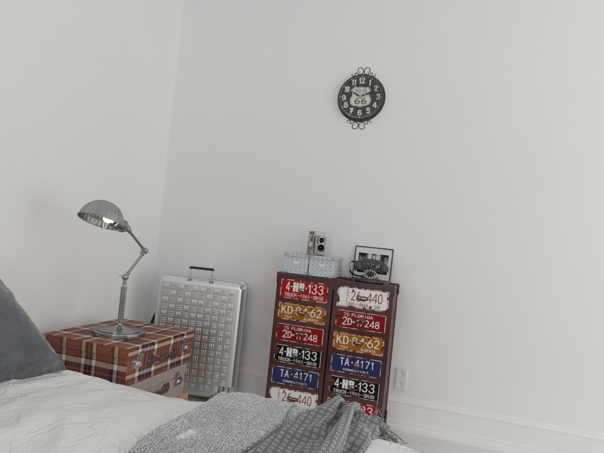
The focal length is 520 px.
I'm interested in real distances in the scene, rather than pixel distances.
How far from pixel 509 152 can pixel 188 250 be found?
2314 millimetres

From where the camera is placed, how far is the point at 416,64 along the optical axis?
346 cm

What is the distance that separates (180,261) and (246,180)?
31.0 inches

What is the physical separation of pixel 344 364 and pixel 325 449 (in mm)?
1878

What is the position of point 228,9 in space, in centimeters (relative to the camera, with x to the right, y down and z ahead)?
(-54, -161, 388)

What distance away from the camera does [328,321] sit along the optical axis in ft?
10.7

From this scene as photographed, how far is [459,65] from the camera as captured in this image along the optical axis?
3385 mm

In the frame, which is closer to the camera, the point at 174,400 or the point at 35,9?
the point at 174,400

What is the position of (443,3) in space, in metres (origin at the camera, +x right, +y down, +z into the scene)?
(0.93, -1.46, 3.44)

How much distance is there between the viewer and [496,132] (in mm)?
3299

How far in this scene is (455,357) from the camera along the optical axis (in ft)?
10.8

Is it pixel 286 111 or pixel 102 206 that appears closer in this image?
pixel 102 206

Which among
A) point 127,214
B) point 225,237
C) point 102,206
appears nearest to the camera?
point 102,206

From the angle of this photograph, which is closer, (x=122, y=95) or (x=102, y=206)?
(x=102, y=206)

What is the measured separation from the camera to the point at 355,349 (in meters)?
3.20

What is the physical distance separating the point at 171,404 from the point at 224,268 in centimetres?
202

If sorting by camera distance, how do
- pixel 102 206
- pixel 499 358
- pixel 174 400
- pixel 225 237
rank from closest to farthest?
pixel 174 400
pixel 102 206
pixel 499 358
pixel 225 237

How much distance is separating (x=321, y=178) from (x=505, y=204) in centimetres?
120

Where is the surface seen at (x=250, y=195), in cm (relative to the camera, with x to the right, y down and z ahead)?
(-37, -22, 375)

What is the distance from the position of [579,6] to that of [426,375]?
247 centimetres

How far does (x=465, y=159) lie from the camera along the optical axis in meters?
3.34

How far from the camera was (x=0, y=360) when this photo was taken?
70.9 inches

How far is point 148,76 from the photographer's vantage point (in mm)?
3649
